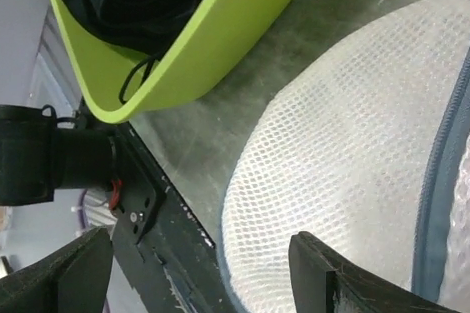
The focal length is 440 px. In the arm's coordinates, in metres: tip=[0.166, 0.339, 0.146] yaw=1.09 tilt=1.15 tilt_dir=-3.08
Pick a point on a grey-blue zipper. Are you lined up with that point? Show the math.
Grey-blue zipper: pixel (463, 104)
Where the gripper would land if lowered straight down: (397, 223)
Offset right in the picture ≈ 0.067 m
Offset up in the picture ≈ 0.043 m
Picture right, in the arm's axes = (cos(yaw), sin(yaw)) = (cos(1.09), sin(1.09)) = (0.462, 0.887)
Picture up, in the arm's axes = (-sin(yaw), cos(yaw)) = (-0.887, 0.462)
Move = offset right * picture right + offset up * picture up = 0.067 * (0.462, 0.887) + 0.043 * (-0.887, 0.462) = (-0.007, 0.079) m
New position = tip + move = (0.166, 0.339) + (-0.007, 0.079) = (0.159, 0.418) m
Distance to move = sqrt((-0.007)^2 + 0.079^2) = 0.079 m
Lined up (within 0.02 m)? 0.079 >= 0.02, so no
